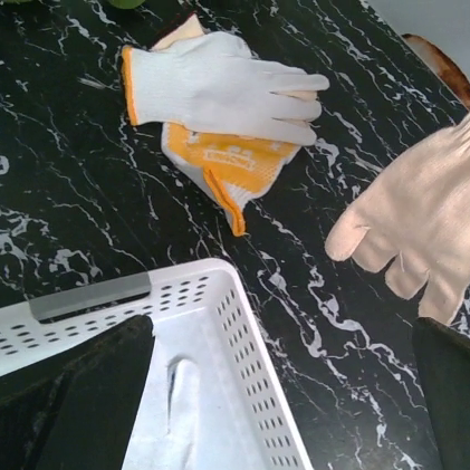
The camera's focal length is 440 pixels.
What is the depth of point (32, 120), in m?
0.429
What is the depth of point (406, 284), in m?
0.339
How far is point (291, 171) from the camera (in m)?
0.503
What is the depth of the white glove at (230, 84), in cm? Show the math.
Actual size ≈ 18.0 cm
Opposite edges: (124, 71), (290, 92)
Size in pixels = √((290 - 124)² + (92 - 71)²) = 167 px
Distance from the camera = focal length · actual size / size in pixels = 440 · 18.0 / 167 = 47.4 cm
